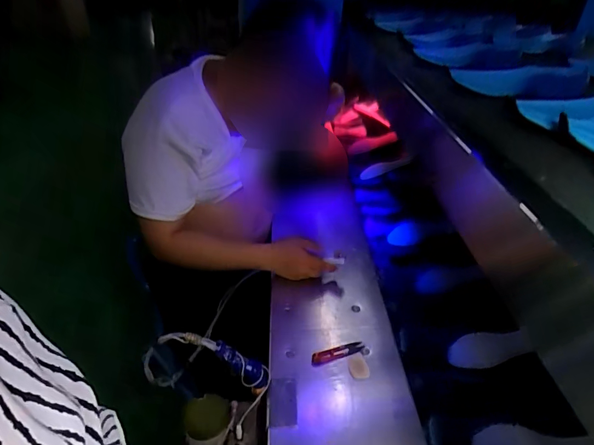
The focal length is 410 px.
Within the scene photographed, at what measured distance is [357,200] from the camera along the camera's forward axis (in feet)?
4.32

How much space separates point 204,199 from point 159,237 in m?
0.14

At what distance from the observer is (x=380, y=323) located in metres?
0.83

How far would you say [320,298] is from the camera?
88.2 centimetres

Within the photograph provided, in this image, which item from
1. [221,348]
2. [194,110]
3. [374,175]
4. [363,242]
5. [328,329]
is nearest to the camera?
[221,348]

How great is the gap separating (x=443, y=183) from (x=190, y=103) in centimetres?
72.0

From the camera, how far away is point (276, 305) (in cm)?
87.0

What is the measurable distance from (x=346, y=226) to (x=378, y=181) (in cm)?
23.5

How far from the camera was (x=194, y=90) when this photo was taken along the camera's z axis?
0.90m

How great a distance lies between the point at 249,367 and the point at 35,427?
450 mm

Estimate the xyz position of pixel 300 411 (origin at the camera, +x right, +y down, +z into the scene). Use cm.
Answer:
(0.5, 31.7, 68.7)

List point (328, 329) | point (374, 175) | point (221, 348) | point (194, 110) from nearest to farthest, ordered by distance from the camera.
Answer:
point (221, 348), point (328, 329), point (194, 110), point (374, 175)

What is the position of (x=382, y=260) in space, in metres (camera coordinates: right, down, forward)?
(0.238, 0.106, 1.137)

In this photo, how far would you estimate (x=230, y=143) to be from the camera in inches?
37.60

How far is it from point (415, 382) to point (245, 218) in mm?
565

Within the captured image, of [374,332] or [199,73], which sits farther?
[199,73]

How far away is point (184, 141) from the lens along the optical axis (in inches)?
32.90

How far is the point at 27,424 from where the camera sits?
20.9cm

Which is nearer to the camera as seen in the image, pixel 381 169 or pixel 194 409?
pixel 194 409

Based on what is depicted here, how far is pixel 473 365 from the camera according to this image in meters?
0.80

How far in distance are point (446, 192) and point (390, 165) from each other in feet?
1.37

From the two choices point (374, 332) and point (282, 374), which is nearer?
point (282, 374)

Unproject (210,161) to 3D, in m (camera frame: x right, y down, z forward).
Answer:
(-0.188, -0.132, 0.895)
